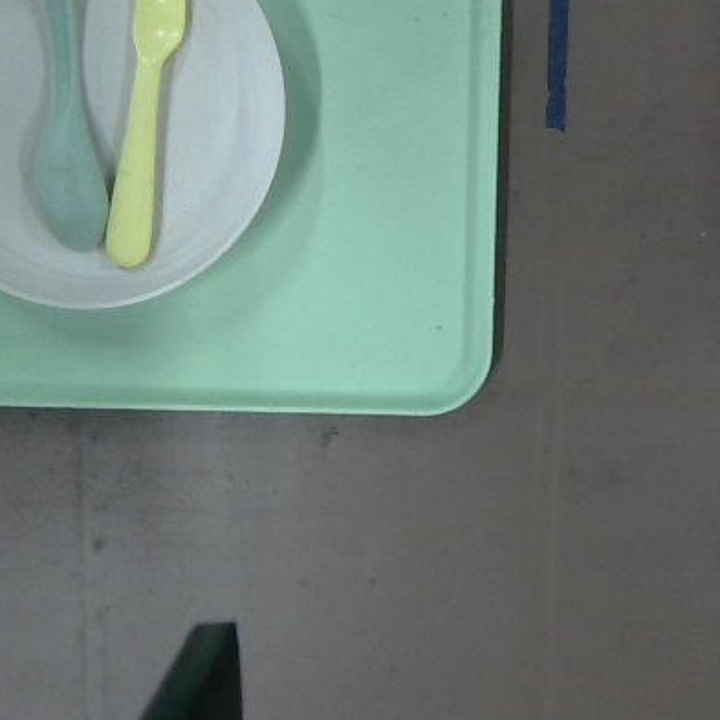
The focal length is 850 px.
### For alignment with the fork at (160, 4), would you move the gripper left or right? Tell me briefly.
Looks like left.

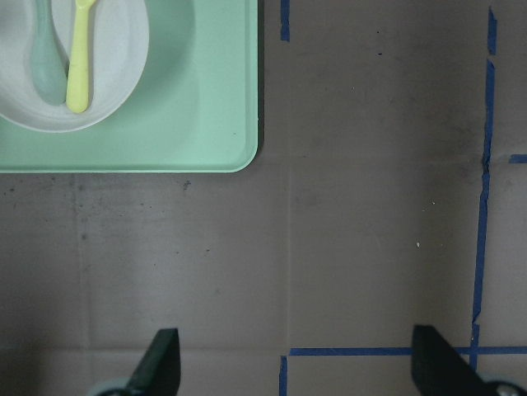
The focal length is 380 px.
### For alignment with the plate at (119, 21), would you move the gripper left or right? Tell me briefly.
Looks like left.

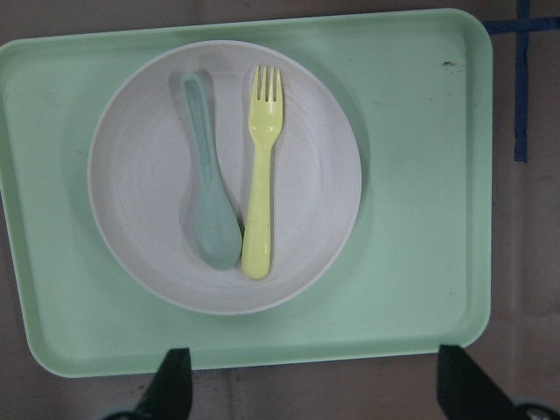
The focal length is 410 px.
### For alignment with the plate at (143, 170), would you move the gripper left or right? Tell me briefly.
Looks like left.

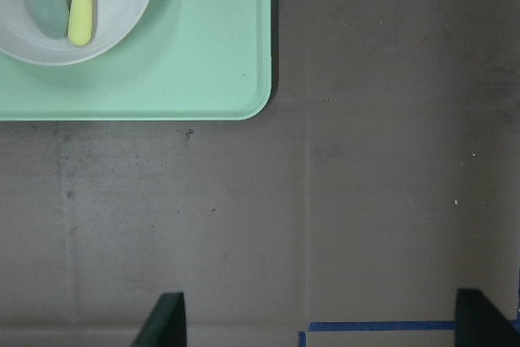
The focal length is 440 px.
### For alignment with the fork at (82, 5), would you move the gripper left or right? Tell me briefly.
Looks like left.

